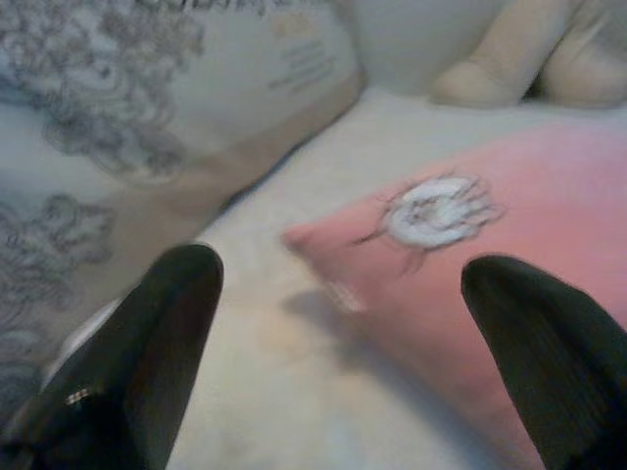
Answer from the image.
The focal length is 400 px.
**Estimate depth: point [588, 305].**
2.9 in.

**Determine whether point [344, 147] is positioned at a distance of less than 20 in from the camera. Write 1 for yes and 0 for no.**
0

**I wonder if point [121, 315] is further away from the camera than point [417, 297]. Write 1 for yes and 0 for no.**
0

**So how far away from us is point [586, 367] in this picture?**
2.5 in.

